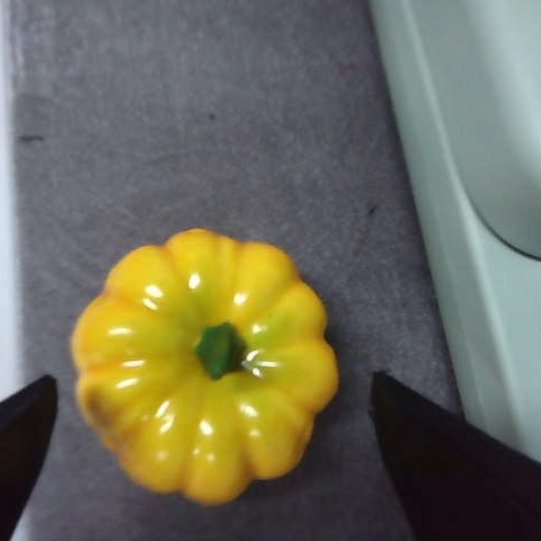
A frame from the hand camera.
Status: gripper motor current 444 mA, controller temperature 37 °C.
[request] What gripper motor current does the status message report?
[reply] The reported gripper motor current is 444 mA.
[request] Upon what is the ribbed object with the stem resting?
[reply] On a flat grey surface.
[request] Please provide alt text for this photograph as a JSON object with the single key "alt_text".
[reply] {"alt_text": "A glossy yellow toy pumpkin with a green stem on a grey surface, with dark gripper fingers on either side and a pale green object at the right."}
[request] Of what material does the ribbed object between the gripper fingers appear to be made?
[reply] It appears to be made of glossy plastic or a similar shiny, coated material.
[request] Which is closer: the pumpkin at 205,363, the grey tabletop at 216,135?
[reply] The nearer to the camera, of the pumpkin at 205,363 and the grey tabletop at 216,135, is the pumpkin.
